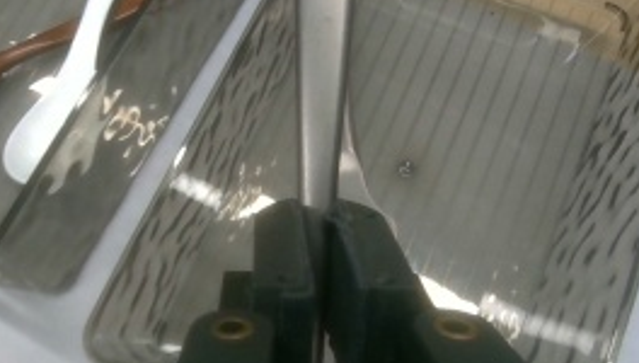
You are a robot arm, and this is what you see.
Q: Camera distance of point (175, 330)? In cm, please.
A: Seen from the camera, point (175, 330) lies at a depth of 23.6 centimetres.
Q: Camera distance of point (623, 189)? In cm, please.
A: Seen from the camera, point (623, 189) lies at a depth of 20.9 centimetres.
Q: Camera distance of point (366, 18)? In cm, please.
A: Seen from the camera, point (366, 18) lies at a depth of 28.4 centimetres.
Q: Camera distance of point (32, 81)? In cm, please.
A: Seen from the camera, point (32, 81) lies at a depth of 26.9 centimetres.
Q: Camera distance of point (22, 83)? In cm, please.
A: Seen from the camera, point (22, 83) lies at a depth of 26.8 centimetres.
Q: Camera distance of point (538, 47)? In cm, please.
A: Seen from the camera, point (538, 47) lies at a depth of 28.3 centimetres.
